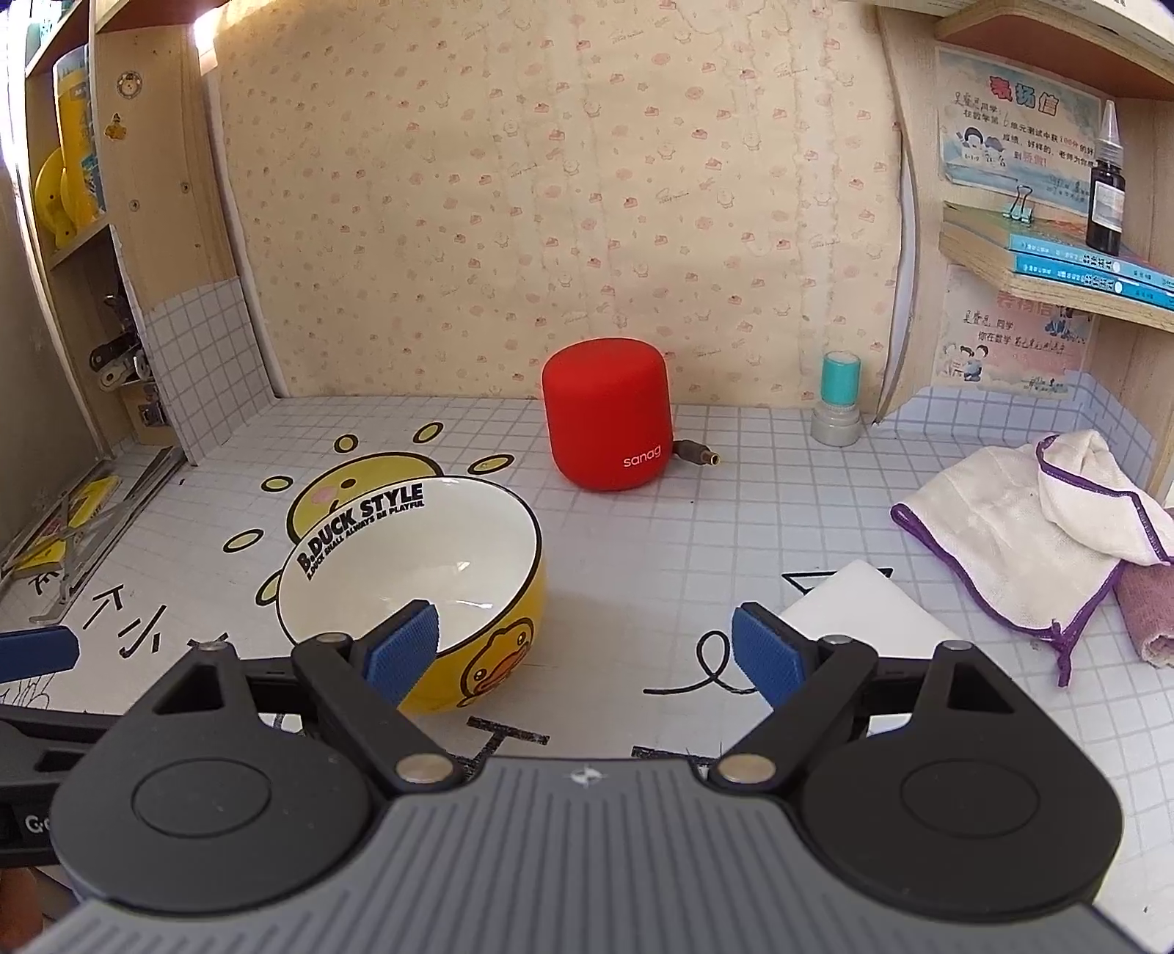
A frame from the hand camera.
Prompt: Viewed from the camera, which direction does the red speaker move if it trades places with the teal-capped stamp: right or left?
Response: right

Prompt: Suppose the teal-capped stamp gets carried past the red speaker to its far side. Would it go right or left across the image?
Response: left

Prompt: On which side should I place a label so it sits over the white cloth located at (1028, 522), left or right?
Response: right

